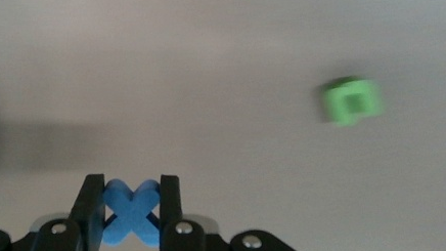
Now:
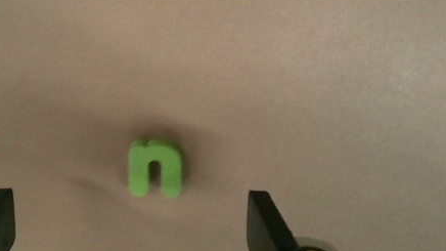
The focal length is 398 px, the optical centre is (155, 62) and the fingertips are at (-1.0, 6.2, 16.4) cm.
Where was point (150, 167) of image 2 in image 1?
[347, 99]
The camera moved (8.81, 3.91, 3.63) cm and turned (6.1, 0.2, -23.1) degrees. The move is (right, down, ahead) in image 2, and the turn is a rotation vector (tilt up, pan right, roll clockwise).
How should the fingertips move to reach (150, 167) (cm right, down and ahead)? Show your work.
In image 1: (347, 99)
Lens distortion: small
With the camera's turn undone = (347, 99) rotated by (-6.1, -0.2, 23.1) degrees = (311, 216)
Parallax in x = 311 - 150 = 161 px
Pixels from centre = 311 - 155 = 156 px
Depth = (focal length · move right - pixels from centre · move ahead) / parallax = (398 · 8.81 - 156 · 3.63) / 161 = (3506.38 - 566.28) / 161 = 2940.1 / 161 = 18.3 cm
Right of the camera = (x - centre x) · depth / focal length = (150 - 155) · 18.3 / 398 = -0.2 cm
Down from the camera = (y - centre y) · depth / focal length = (167 - 62) · 18.3 / 398 = 4.8 cm
From the fingertips = (right, down, depth) - fingertips = (-0.2, 4.8, 18.3) - (-1.0, 6.2, 16.4) = (0.8, -1.4, 1.9) cm
Is that point where the fingertips would close? no
